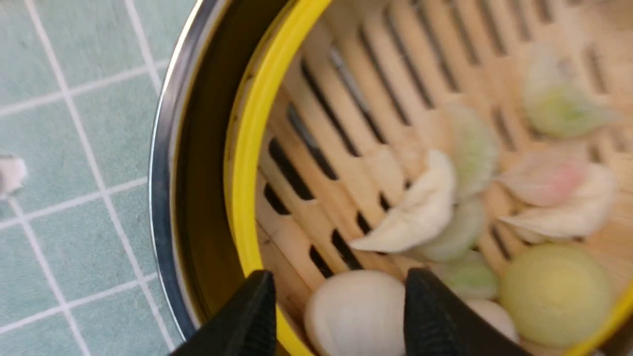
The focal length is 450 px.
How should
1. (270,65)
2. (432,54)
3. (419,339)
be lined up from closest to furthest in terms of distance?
(419,339), (270,65), (432,54)

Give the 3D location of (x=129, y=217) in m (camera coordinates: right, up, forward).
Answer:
(-0.097, -0.015, 0.222)

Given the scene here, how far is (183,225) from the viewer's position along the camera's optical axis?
0.19 m

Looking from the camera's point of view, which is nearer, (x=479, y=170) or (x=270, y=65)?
(x=270, y=65)

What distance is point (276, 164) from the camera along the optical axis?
8.85 inches

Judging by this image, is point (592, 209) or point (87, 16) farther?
point (592, 209)

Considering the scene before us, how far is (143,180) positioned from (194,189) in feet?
0.15

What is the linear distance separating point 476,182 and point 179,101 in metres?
0.15

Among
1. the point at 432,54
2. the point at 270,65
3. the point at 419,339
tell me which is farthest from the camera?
the point at 432,54

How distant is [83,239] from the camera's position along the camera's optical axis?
219 mm

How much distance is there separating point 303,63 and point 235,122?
54 millimetres

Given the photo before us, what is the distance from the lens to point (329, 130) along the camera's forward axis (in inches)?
9.03

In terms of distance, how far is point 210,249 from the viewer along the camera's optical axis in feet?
0.65

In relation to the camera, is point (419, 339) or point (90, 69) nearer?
point (419, 339)

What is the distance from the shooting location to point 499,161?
24.7cm

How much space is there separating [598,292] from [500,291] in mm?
47

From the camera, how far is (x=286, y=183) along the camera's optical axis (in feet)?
0.74

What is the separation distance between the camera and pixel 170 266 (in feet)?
0.61

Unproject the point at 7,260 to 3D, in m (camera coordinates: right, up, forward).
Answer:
(-0.151, -0.035, 0.213)

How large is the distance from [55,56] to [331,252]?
0.16 metres

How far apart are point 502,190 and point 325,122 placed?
0.11 metres

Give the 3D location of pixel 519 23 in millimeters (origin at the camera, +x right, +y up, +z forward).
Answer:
(101, 84, 235)

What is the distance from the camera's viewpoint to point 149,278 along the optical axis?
0.23 m
